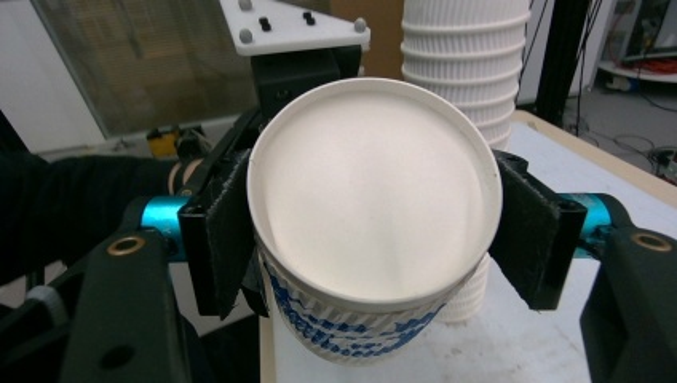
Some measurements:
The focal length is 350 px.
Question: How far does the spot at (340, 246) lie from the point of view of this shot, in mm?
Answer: 87 mm

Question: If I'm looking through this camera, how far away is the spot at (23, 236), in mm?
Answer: 327 mm

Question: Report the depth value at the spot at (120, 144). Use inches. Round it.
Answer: 97 in

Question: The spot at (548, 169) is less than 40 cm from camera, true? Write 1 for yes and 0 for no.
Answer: 0

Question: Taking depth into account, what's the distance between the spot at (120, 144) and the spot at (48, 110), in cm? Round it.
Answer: 45 cm

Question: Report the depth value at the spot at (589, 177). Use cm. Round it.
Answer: 50 cm

